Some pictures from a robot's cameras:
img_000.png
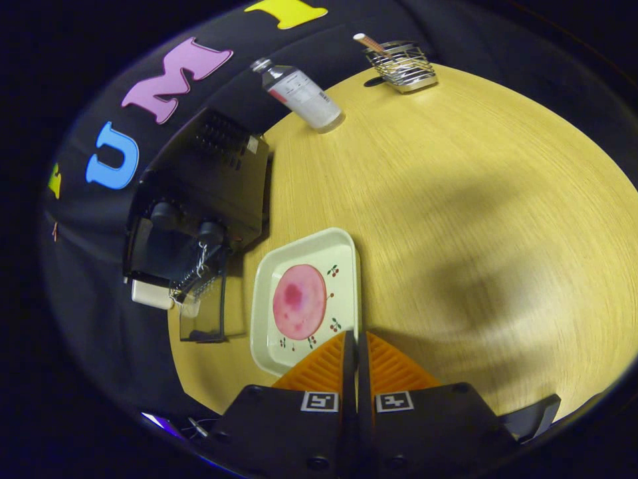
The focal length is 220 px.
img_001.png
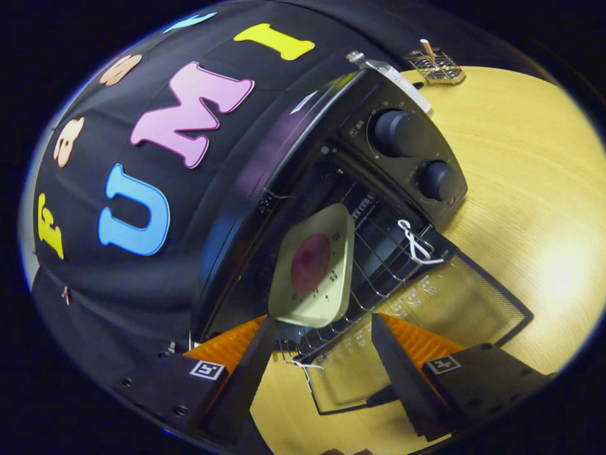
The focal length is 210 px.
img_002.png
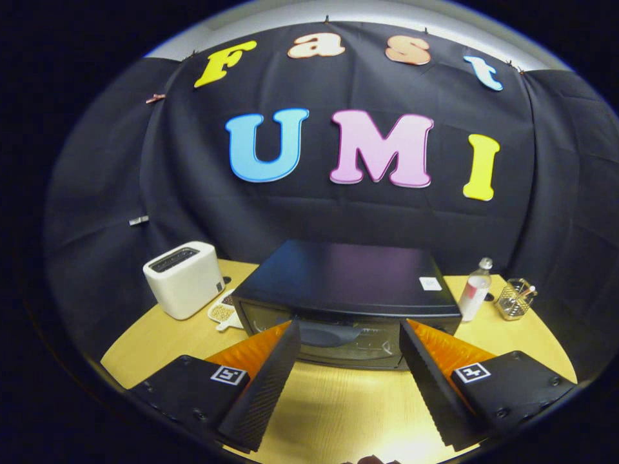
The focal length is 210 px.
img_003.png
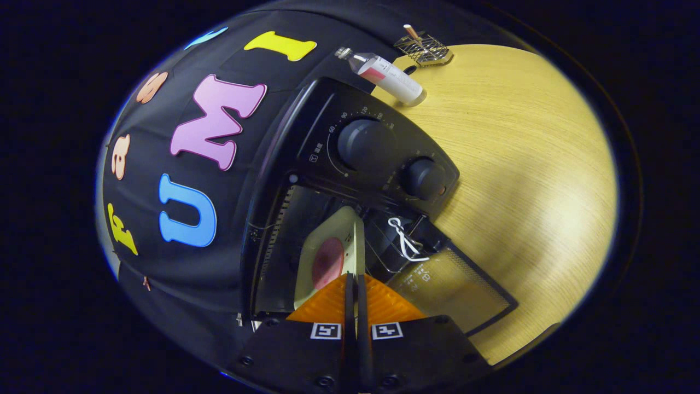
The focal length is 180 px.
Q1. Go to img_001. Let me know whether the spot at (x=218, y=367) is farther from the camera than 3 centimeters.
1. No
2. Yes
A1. 2

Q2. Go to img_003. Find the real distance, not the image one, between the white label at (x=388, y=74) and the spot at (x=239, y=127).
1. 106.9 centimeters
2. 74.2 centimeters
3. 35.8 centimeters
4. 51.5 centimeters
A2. 4

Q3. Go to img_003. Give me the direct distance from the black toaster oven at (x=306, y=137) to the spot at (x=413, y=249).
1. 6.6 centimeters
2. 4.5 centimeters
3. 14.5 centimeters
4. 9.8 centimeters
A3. 3

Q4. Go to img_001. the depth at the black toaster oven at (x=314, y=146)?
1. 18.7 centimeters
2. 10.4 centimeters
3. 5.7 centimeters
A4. 2

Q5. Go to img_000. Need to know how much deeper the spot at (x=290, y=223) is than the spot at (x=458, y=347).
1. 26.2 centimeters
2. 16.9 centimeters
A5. 2

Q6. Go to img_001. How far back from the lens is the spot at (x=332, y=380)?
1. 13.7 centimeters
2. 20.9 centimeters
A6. 2

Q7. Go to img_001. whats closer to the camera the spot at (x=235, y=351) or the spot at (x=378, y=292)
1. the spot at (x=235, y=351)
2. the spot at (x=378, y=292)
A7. 1

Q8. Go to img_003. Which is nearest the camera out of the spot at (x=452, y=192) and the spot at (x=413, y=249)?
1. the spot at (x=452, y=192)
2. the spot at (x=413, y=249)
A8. 2

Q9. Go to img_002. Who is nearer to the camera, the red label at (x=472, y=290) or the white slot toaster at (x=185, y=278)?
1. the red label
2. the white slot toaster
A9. 1

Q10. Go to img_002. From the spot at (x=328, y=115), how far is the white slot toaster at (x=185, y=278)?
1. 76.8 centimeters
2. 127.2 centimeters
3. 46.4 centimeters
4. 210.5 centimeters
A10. 1

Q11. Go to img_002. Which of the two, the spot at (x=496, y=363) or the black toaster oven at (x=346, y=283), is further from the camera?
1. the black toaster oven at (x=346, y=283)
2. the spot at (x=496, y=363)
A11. 1

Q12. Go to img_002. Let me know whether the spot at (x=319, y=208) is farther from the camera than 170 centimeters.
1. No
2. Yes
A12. 1

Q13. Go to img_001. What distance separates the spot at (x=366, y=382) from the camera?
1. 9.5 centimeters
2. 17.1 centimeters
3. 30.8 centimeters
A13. 2

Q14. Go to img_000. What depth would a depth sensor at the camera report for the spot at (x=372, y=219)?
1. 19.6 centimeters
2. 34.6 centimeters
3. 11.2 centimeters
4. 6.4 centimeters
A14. 1

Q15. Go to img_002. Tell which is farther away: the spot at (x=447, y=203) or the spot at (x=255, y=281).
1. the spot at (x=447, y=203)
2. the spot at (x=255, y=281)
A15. 1

